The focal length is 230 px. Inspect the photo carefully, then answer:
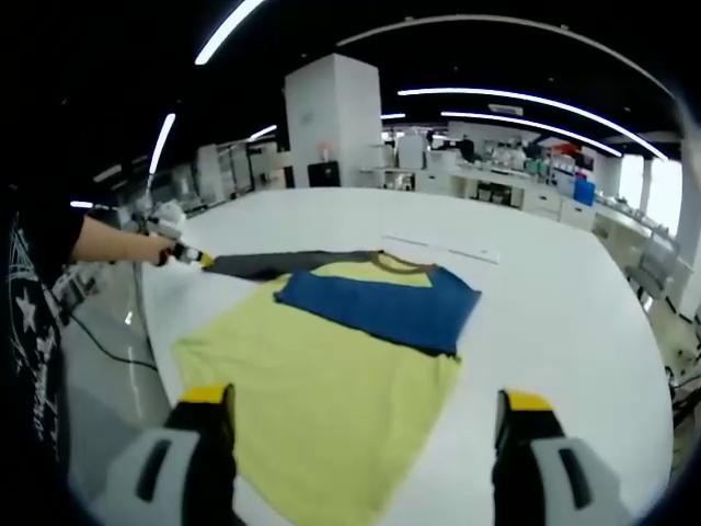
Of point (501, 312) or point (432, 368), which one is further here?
point (501, 312)

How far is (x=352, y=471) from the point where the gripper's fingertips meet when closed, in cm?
11.4

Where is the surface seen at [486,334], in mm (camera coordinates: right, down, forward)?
(168, 71, 273)

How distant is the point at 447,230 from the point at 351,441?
56.9cm

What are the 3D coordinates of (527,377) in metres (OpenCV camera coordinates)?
(0.194, 0.112, 0.203)

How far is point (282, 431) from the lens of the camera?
18.7 cm

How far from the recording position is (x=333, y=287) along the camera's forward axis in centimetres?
39.3

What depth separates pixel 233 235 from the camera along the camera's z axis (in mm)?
769

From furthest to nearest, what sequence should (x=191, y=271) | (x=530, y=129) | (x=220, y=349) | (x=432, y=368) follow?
(x=530, y=129) > (x=191, y=271) > (x=220, y=349) > (x=432, y=368)

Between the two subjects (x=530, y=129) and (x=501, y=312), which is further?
(x=530, y=129)

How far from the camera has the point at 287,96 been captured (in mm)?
2669

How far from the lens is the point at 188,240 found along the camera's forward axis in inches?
32.77

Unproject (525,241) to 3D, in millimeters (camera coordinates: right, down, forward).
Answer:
(450, -111, 515)

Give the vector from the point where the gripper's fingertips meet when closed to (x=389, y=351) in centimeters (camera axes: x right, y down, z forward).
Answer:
(2.2, 2.9, 14.3)

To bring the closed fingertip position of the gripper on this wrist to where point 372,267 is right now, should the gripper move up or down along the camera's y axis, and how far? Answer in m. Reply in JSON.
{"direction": "up", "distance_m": 0.082}

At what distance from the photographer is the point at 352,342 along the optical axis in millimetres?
289

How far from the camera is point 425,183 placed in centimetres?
228.4

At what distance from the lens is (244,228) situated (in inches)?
32.55

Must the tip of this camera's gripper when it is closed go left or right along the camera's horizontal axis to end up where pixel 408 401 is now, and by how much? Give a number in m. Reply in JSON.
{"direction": "right", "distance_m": 0.036}

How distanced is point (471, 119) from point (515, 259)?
657.5cm

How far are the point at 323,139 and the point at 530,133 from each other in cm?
541.4

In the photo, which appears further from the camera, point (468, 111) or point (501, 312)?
point (468, 111)

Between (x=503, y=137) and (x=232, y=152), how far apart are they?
7217mm

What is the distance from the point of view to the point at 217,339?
0.303 meters

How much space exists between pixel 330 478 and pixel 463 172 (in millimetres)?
2575

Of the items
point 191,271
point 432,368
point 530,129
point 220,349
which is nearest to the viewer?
point 432,368

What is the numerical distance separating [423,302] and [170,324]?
18.79 inches
